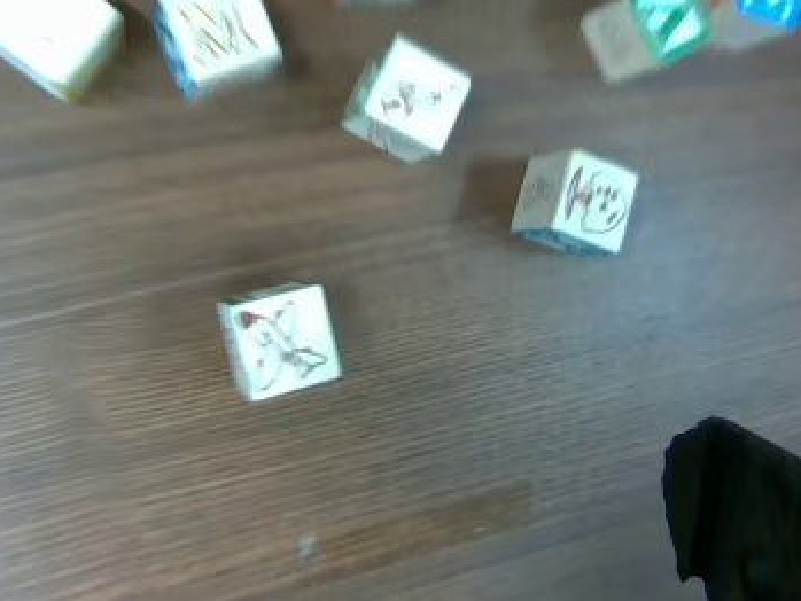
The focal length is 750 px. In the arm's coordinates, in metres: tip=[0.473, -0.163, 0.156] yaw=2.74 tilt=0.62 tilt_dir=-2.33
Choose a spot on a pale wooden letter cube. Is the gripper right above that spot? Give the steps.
Pale wooden letter cube: pixel (276, 319)
Spot straight below the gripper: (206, 348)
Offset right in the image ≈ 0.018 m
Offset up in the image ≈ 0.011 m
Image right, in the arm's axes = (cos(yaw), sin(yaw)) = (cos(2.74), sin(2.74)) = (-0.920, 0.391)
Image up, in the arm's axes = (-sin(yaw), cos(yaw)) = (-0.391, -0.920)
Move = offset right × image right + offset up × image up = 0.018 × (-0.920, 0.391) + 0.011 × (-0.391, -0.920) = (-0.021, -0.003) m
Target = tip + move = (0.473, -0.163) + (-0.021, -0.003) = (0.452, -0.166) m
Length of the move = √((-0.021)² + (-0.003)²) = 0.021 m
Lined up (within 0.02 m)? 0.021 ≥ 0.02, so no
